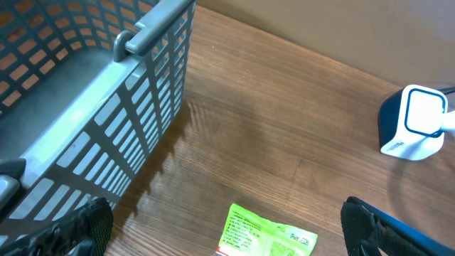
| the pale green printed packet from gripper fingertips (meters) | 0.282 |
